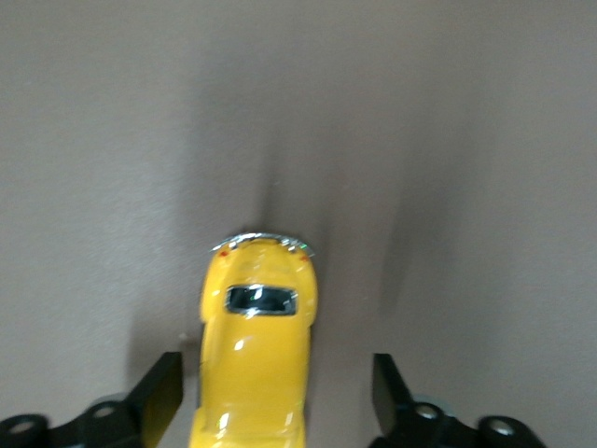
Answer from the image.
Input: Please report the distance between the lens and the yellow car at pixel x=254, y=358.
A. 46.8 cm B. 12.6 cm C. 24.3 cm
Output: B
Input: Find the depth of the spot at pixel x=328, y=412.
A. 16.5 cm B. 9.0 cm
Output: A
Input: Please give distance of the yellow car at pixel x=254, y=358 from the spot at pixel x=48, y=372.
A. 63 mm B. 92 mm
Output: B
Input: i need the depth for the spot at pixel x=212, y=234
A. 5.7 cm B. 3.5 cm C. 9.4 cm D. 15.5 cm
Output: D
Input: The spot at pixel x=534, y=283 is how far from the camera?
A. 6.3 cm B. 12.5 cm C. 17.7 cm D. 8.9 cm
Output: C
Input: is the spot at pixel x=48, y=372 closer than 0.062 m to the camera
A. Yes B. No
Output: B
